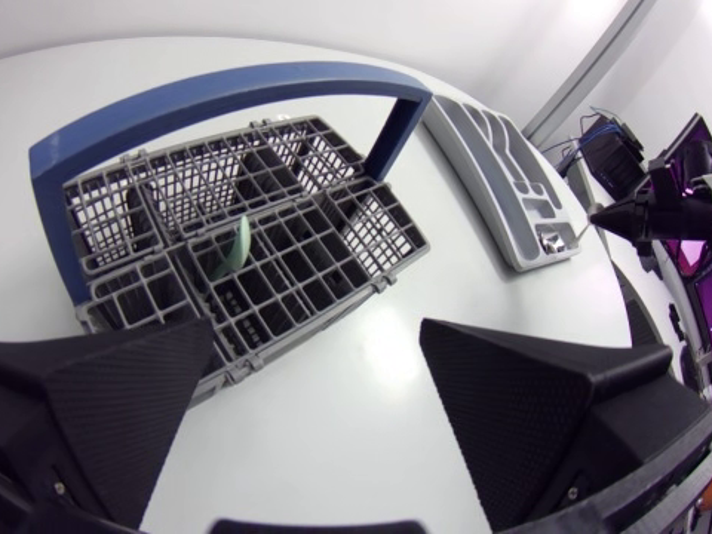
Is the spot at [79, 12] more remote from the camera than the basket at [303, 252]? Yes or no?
yes
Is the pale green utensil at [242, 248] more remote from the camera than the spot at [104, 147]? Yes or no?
yes
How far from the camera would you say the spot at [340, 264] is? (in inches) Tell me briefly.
From the viewpoint of this photo, the spot at [340, 264] is 7.9 inches away.
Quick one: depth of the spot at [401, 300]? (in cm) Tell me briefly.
The distance from the camera to the spot at [401, 300] is 36.4 centimeters.
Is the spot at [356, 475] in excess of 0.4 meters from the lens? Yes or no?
no
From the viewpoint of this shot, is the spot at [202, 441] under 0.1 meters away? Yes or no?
no
